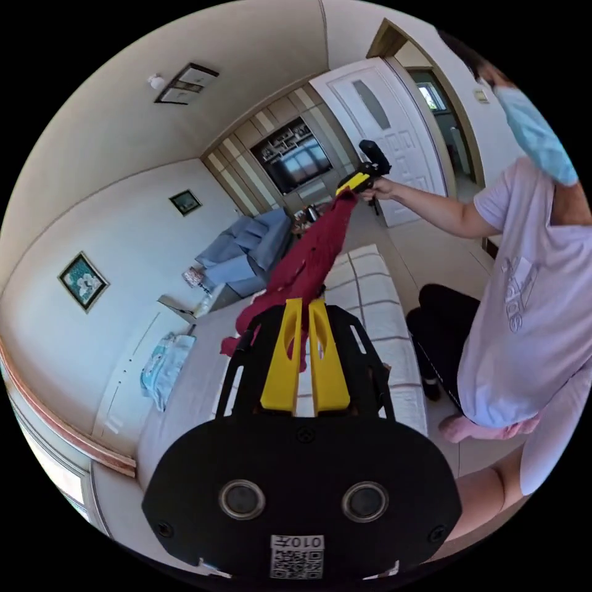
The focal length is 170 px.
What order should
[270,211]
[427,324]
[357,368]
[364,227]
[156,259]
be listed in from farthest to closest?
1. [270,211]
2. [364,227]
3. [156,259]
4. [427,324]
5. [357,368]

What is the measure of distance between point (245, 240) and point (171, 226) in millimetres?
1215

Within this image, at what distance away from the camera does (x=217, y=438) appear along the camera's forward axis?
43 mm

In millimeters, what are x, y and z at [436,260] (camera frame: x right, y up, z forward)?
(1250, 374, 1239)

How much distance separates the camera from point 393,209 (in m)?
1.72

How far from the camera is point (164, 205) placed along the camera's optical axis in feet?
6.25

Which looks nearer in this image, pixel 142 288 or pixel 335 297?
pixel 335 297

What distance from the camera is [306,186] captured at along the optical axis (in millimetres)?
3028

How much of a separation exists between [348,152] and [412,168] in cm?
180.1

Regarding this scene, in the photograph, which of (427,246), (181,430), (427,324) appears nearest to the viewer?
(427,324)

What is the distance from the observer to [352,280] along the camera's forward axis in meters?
0.81

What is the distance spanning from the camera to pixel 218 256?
2292 millimetres

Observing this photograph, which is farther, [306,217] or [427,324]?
[306,217]

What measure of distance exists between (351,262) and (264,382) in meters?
0.93

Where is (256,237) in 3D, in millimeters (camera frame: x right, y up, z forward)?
(-724, 1142, 2908)

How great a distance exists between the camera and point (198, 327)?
5.184 feet

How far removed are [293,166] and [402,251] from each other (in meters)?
2.77

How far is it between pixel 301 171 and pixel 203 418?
3.92 m

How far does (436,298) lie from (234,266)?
1.95 metres

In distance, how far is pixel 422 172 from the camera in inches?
49.54

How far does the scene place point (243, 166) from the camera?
9.214 feet

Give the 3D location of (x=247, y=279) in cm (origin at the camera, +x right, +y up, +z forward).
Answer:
(-62.8, 29.0, 211.4)

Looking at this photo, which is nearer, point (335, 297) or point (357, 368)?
point (357, 368)
